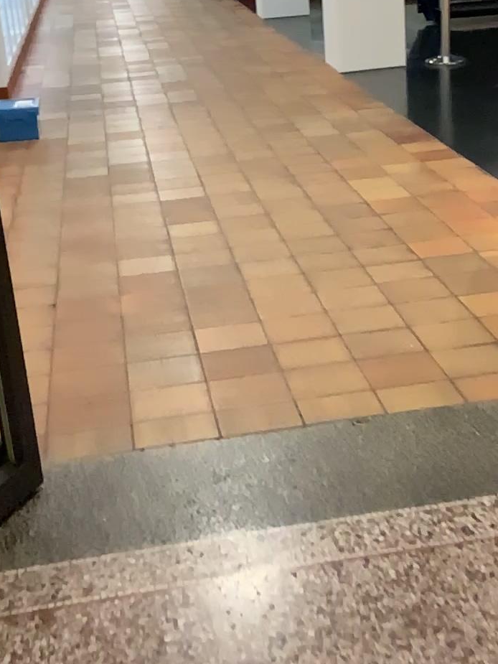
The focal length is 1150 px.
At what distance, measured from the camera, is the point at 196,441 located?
334 centimetres

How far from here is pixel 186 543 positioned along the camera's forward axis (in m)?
2.84

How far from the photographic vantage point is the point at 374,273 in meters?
4.57

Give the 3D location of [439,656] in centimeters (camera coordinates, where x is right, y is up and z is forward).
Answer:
(39, -66, 235)

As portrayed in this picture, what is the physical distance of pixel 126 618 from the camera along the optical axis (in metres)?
2.57

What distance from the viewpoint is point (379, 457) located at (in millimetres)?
3168

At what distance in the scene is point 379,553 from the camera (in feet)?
8.94

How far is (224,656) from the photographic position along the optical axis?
2412 mm

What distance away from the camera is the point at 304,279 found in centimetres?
457

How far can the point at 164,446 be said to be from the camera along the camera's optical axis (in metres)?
3.32
